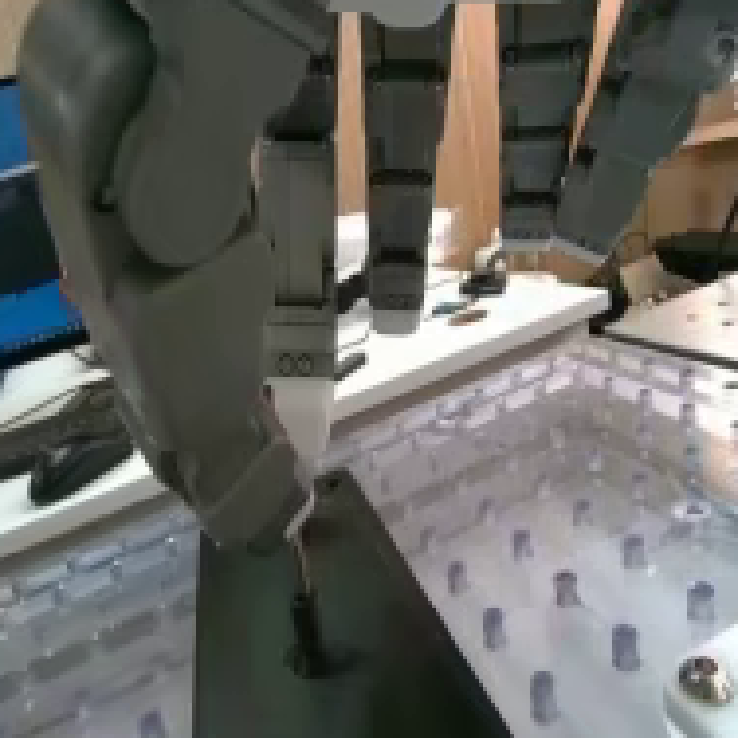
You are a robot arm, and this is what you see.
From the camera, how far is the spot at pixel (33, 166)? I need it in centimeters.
~84.2 centimeters

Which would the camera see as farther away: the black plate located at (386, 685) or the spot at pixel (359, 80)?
the spot at pixel (359, 80)

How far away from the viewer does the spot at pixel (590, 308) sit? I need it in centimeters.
~67.8 centimeters

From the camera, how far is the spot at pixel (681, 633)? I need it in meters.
~0.133 meters

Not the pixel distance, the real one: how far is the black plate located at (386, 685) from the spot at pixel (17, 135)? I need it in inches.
~37.6 inches

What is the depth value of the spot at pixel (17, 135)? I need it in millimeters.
~839 millimeters

